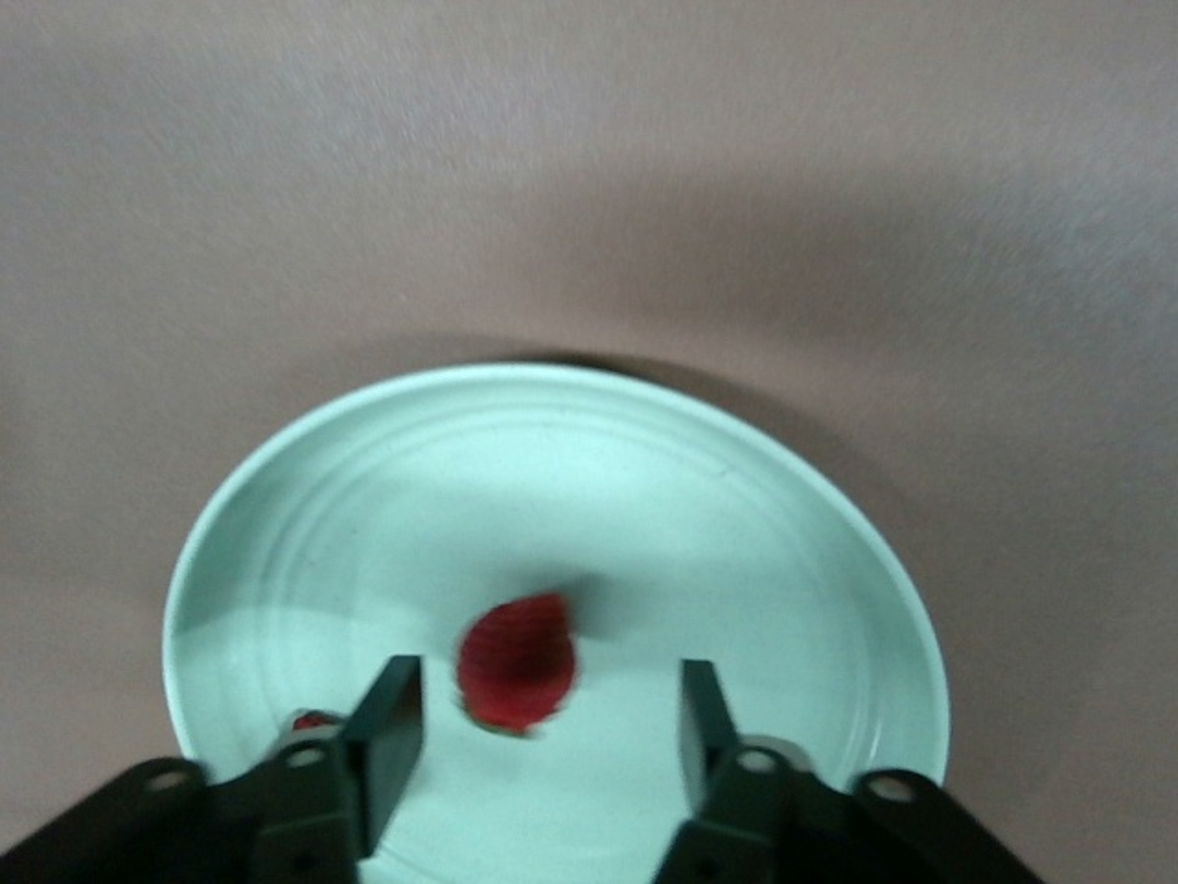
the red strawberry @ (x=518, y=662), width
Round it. 3 centimeters
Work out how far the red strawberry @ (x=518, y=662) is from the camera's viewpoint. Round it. 17 centimeters
